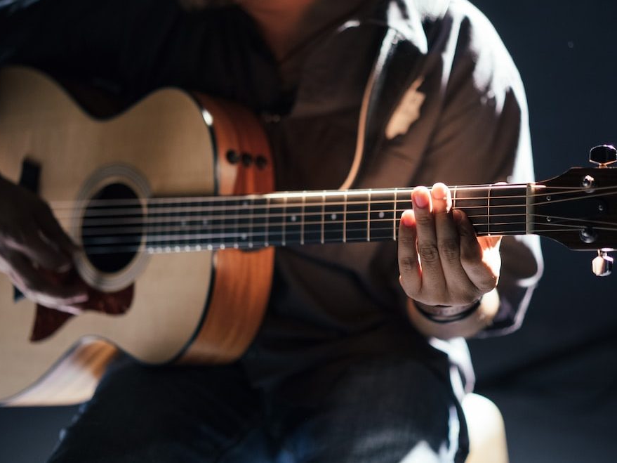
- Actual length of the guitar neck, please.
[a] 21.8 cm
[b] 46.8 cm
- b
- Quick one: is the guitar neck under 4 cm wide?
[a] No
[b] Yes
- a
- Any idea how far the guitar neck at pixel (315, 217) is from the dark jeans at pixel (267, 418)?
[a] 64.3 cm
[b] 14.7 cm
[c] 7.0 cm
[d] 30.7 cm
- d
